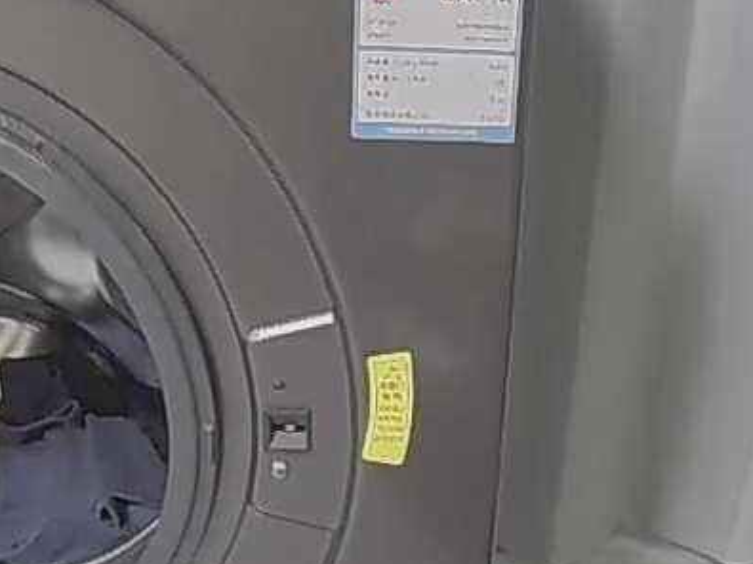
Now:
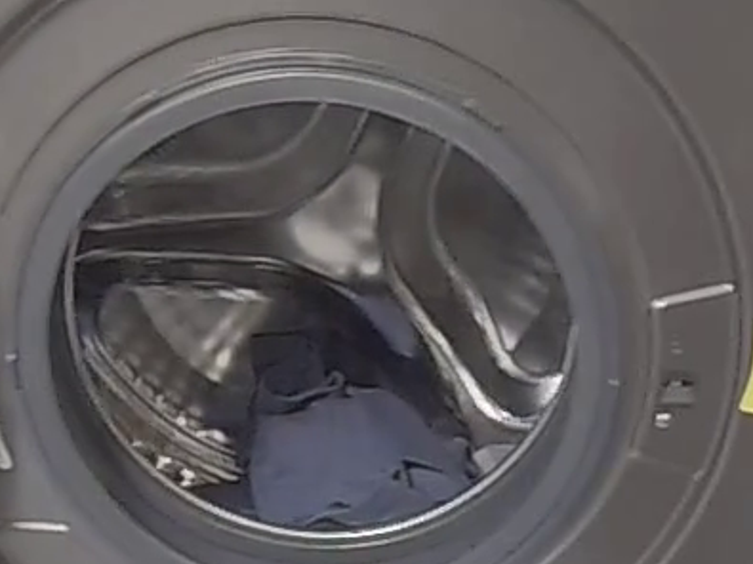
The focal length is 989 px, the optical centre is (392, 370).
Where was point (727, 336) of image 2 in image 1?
[335, 374]
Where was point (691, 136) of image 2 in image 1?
[259, 145]
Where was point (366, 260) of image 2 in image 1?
[98, 281]
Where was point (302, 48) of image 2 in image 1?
out of view
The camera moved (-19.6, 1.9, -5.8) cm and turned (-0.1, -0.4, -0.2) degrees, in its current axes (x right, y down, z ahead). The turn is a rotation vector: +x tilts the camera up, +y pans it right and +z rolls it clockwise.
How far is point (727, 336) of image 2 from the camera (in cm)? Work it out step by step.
Same point in image 1: (335, 374)
Lens distortion: too large to triangulate
Depth by eye ≈ 50.3 cm
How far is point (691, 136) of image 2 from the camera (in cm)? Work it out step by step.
Same point in image 1: (259, 145)
Lens distortion: too large to triangulate
Depth by eye ≈ 46.1 cm
